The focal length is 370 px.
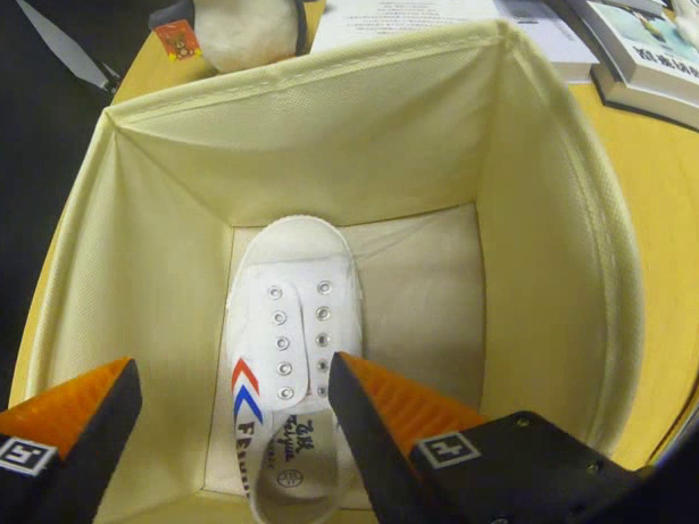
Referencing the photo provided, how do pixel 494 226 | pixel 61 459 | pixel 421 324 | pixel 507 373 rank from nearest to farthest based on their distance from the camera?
1. pixel 61 459
2. pixel 507 373
3. pixel 494 226
4. pixel 421 324

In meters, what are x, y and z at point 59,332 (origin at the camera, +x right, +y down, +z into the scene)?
(-0.104, 0.035, 0.106)

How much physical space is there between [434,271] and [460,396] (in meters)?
0.102

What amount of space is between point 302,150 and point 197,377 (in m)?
0.174

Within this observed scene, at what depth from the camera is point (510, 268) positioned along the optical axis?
197 mm

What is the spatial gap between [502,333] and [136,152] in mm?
236

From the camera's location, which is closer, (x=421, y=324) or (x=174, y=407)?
(x=174, y=407)

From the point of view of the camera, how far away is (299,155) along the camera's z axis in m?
0.180

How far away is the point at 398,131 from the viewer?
169 millimetres

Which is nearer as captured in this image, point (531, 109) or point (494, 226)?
point (531, 109)

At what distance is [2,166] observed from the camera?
483 mm

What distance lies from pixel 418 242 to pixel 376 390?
0.537 ft

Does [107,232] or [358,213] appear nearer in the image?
[107,232]

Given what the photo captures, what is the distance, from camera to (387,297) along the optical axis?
0.262 meters

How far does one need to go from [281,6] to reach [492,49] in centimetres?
25.7

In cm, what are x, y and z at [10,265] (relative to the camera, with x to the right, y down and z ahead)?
(-70.2, 3.4, 55.1)

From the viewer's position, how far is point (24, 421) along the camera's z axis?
68 millimetres

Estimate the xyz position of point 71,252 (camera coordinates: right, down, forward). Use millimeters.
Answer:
(-107, -1, 116)

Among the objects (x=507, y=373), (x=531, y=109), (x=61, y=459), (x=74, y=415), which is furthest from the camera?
(x=507, y=373)

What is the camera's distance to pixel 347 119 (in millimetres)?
156

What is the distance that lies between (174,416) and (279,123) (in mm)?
197

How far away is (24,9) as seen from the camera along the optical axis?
1.267 ft

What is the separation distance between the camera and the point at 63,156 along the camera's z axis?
618 mm
